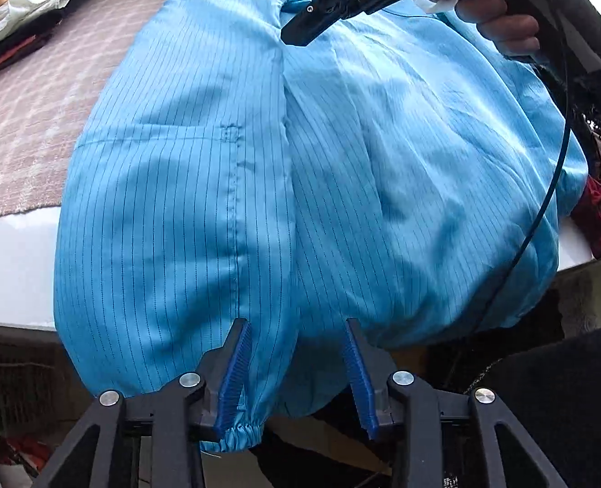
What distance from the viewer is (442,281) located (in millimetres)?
158

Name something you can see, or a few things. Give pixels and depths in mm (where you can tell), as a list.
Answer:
- pink checked cloth [29, 125]
- blue pinstriped garment [302, 162]: 152 mm

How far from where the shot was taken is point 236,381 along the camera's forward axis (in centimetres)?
8.6

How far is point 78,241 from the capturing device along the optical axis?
10.5 centimetres

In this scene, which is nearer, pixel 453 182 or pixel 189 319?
pixel 189 319

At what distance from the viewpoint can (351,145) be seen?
0.16m

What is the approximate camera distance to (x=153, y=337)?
10.7cm

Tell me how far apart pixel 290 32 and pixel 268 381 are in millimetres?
225

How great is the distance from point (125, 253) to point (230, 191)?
0.06m

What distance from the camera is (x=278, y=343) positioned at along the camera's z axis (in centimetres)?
12.3

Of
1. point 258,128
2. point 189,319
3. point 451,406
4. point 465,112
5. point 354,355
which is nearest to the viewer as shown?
point 451,406

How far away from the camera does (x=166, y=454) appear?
1.79 inches

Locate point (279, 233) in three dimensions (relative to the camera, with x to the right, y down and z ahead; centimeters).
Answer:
(-1.0, -0.5, 12.9)

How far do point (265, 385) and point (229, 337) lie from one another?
3.8 centimetres

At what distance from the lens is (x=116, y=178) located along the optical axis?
113 mm

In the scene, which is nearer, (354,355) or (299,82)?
(354,355)

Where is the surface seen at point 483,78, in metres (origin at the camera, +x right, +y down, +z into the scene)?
(0.226, -0.206, 0.245)
